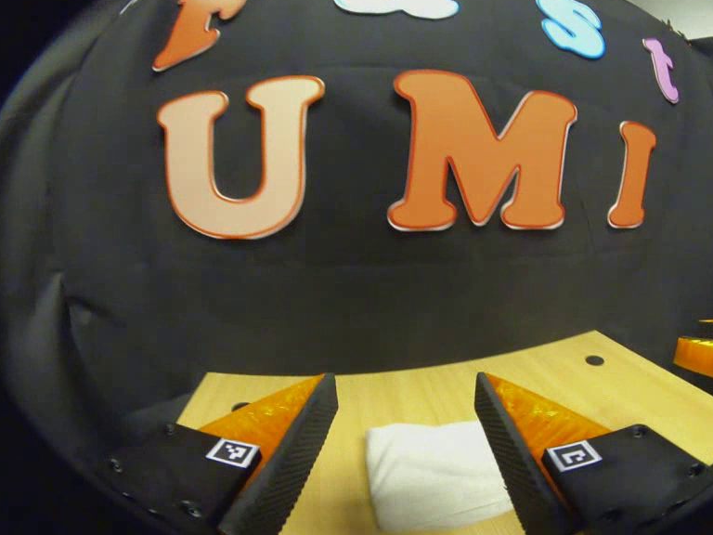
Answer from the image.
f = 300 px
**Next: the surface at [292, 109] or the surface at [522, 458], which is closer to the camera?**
The surface at [522, 458]

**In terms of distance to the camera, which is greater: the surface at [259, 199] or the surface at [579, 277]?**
The surface at [579, 277]

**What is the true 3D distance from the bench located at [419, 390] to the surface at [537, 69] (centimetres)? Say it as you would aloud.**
Seventy-eight centimetres

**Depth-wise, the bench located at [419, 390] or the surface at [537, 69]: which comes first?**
The surface at [537, 69]

